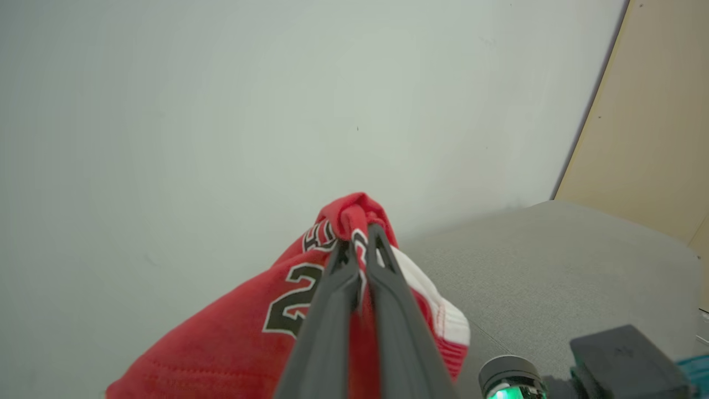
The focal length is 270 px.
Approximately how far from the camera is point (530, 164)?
112.4 cm

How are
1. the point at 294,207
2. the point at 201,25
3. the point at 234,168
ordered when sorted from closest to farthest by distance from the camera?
the point at 201,25 < the point at 234,168 < the point at 294,207

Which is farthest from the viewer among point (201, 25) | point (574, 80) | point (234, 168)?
point (574, 80)

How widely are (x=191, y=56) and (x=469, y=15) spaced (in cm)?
61.6

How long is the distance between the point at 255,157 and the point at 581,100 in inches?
52.69

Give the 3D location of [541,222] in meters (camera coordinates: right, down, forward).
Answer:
(0.560, 0.092, 0.793)

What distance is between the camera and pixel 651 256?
2.154ft

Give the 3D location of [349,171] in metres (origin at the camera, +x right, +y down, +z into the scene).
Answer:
(-0.007, -0.045, 0.607)

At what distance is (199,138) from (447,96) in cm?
58.5

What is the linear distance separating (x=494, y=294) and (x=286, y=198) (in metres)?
0.434

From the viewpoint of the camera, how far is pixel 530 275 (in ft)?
1.795

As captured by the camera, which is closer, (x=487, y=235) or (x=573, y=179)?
(x=487, y=235)

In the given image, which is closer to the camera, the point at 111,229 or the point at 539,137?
the point at 111,229

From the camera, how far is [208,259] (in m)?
0.481

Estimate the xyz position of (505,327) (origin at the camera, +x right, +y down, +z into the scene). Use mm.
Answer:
(254, 228, 443)

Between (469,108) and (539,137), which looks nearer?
(469,108)

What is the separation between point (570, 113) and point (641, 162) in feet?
1.048

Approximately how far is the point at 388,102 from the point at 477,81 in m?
0.327

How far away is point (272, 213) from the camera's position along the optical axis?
1.725 ft

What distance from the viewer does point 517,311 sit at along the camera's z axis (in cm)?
46.5

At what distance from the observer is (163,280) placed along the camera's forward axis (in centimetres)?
44.4

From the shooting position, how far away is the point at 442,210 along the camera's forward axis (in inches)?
34.83

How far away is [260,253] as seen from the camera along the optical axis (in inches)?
21.28
